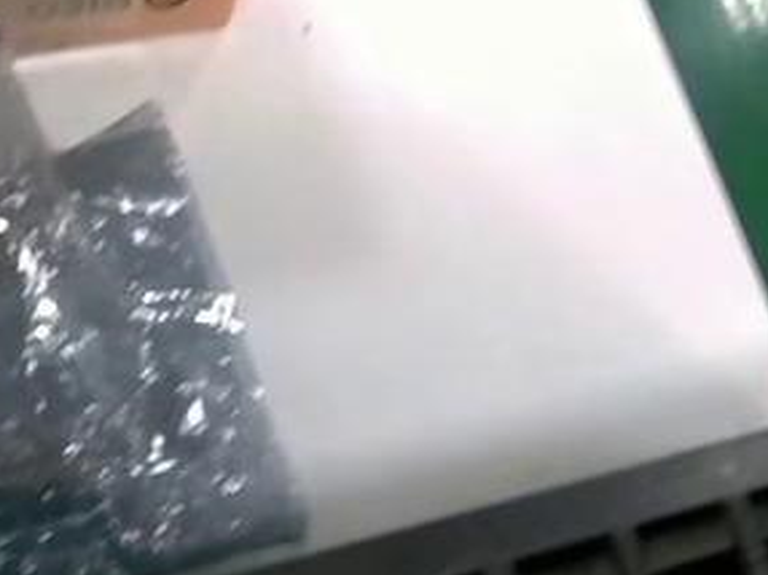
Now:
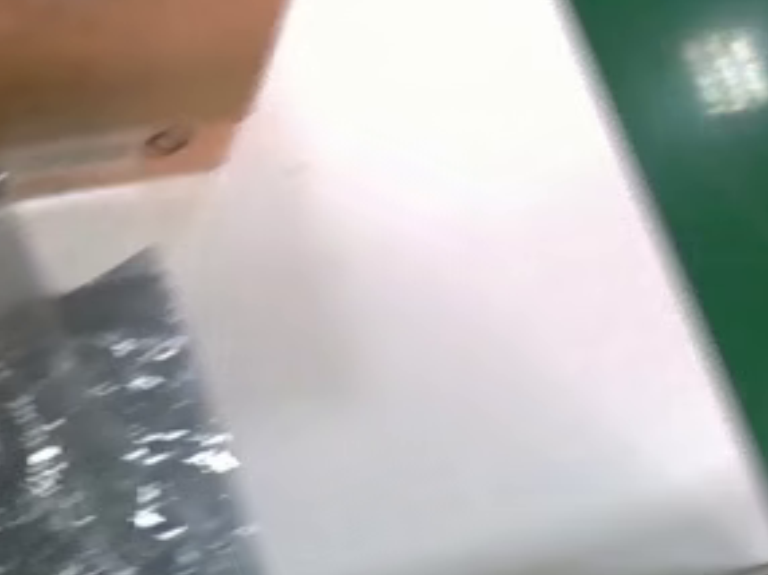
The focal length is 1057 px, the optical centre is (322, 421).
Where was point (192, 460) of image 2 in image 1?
[195, 319]
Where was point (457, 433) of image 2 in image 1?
[477, 305]
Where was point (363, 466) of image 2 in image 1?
[379, 336]
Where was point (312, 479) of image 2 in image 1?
[326, 350]
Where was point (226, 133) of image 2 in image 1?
out of view
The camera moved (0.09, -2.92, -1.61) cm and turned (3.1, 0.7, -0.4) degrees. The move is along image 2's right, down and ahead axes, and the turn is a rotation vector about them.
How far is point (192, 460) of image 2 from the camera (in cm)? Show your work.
Same point in image 1: (195, 319)
Lens distortion: small
Corrected for the turn = (195, 319) rotated by (-3.1, -0.7, 0.4) degrees = (183, 375)
Disparity in y = 375 − 460 = -85 px
Pixels from centre = 375 − 421 = -46 px
Depth = (focal length × move down − pixels from centre × move ahead) / disparity = (1057 × (-2.92) − (-46) × (-1.61)) / (-85) = (-3086.44 − 74.06) / (-85) = -3160.5 / (-85) = 37.2 cm
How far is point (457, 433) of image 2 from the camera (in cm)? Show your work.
Same point in image 1: (477, 305)
Lens distortion: small
Corrected for the turn = (477, 305) rotated by (-3.1, -0.7, 0.4) degrees = (464, 364)
Disparity in y = 364 − 433 = -69 px
Pixels from centre = 364 − 421 = -57 px
Depth = (focal length × move down − pixels from centre × move ahead) / disparity = (1057 × (-2.92) − (-57) × (-1.61)) / (-69) = (-3086.44 − 91.77) / (-69) = -3178.21 / (-69) = 46.1 cm
